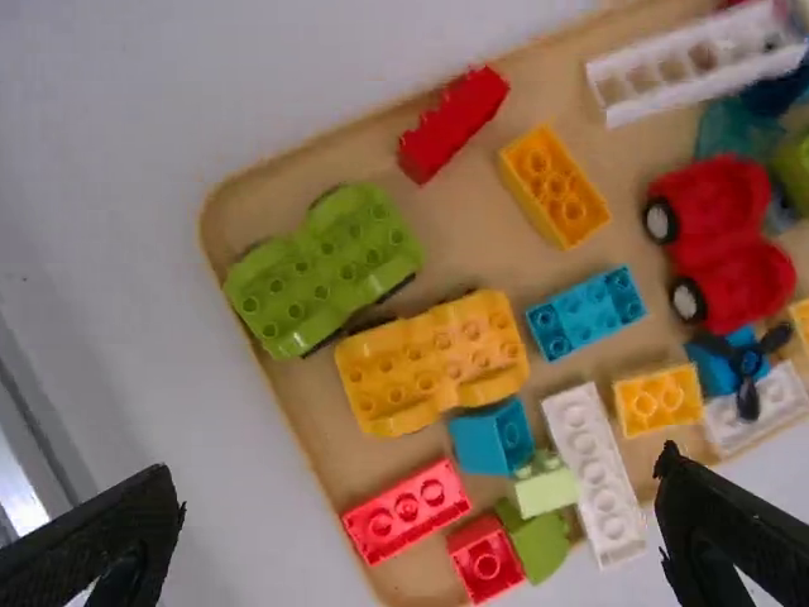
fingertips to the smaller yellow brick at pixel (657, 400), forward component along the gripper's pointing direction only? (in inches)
about 5.9 in
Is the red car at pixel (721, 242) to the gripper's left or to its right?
right
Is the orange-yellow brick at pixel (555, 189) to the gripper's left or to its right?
right
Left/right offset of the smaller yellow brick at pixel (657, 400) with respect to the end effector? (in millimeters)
right 133 mm
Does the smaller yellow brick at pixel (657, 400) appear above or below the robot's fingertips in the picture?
above
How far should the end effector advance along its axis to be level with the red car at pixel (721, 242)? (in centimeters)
about 19.1 cm
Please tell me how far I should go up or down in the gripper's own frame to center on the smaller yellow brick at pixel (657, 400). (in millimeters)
down 92 mm
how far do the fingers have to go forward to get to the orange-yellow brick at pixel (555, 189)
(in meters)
about 0.203 m
